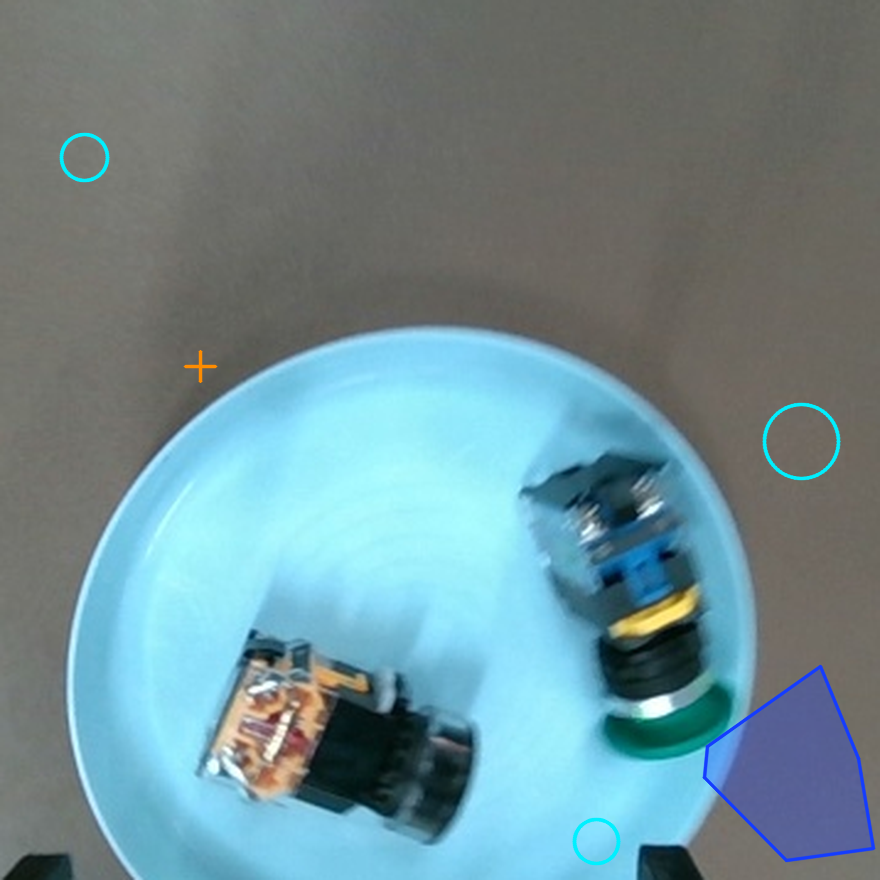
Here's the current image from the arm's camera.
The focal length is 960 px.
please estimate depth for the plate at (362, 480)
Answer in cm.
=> 26 centimetres
